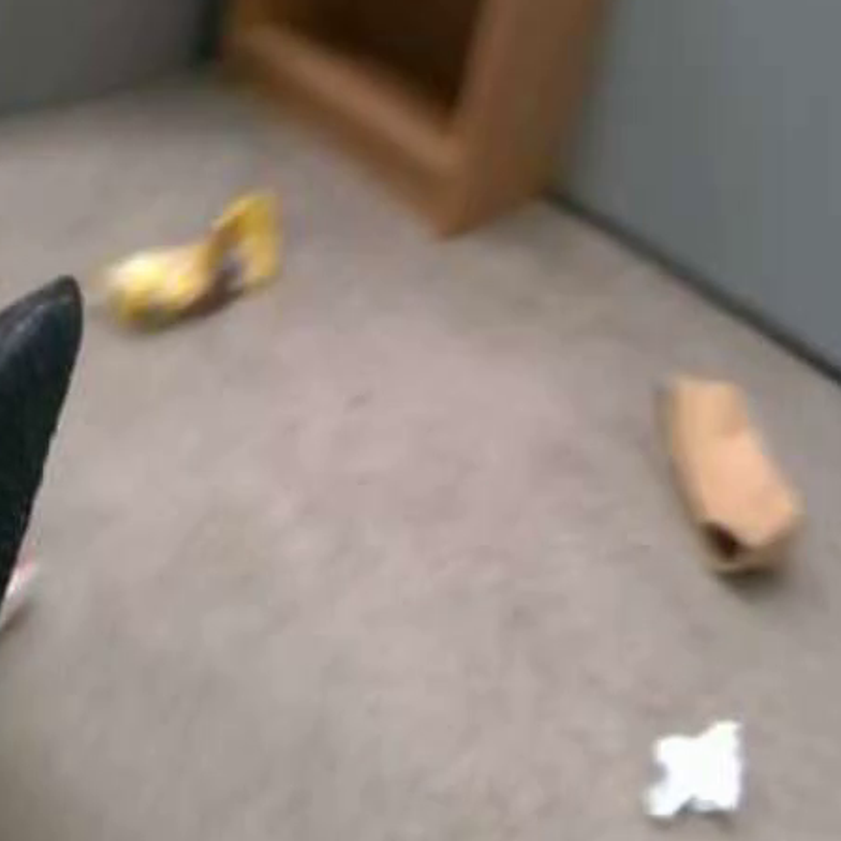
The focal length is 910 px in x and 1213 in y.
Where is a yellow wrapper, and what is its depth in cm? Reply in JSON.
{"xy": [193, 261], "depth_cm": 81.3}
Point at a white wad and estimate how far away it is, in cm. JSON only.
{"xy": [699, 768], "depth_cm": 57.0}
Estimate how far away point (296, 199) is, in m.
1.043
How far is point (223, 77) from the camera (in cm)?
125.7
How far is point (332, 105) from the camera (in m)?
1.185
